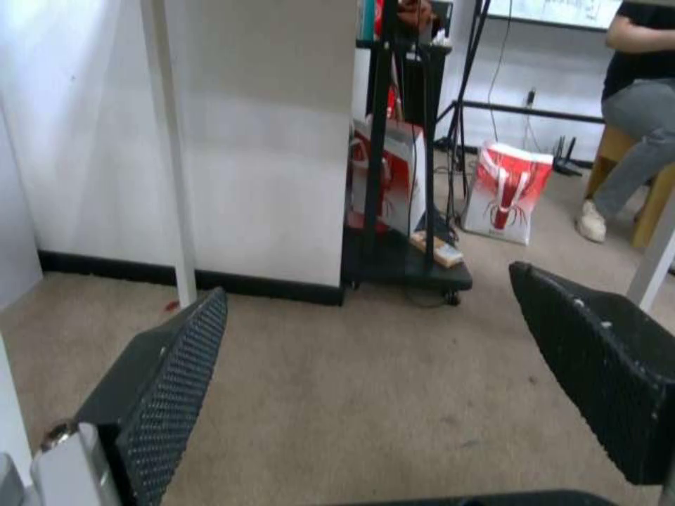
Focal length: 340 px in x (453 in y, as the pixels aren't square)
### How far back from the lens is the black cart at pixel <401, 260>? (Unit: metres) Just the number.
1.113

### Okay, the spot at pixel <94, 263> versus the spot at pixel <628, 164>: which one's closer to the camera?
spot at pixel <94, 263>

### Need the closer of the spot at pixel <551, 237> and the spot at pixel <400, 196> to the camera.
spot at pixel <400, 196>

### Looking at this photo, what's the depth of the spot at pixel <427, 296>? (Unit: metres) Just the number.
1.113

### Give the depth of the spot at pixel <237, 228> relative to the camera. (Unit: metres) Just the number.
0.954

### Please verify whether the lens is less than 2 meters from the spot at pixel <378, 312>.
yes

